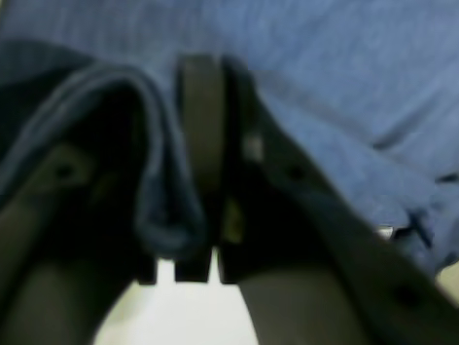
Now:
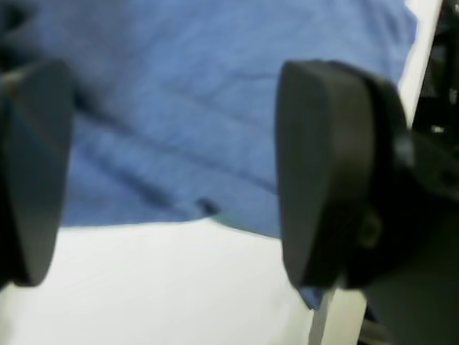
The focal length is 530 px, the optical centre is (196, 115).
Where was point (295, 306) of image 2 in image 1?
hidden
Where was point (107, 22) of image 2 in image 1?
out of view
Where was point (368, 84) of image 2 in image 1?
on the gripper
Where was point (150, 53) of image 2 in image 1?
out of view
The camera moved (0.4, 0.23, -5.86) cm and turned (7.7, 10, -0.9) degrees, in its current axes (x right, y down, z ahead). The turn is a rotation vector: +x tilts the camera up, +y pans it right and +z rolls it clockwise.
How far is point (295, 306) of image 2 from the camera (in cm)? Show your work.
Match in image 1: hidden, so can't triangulate
Estimated depth ≈ 50.4 cm
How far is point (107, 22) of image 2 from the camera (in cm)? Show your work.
Match in image 1: out of view, so can't triangulate
Estimated depth ≈ 21.5 cm
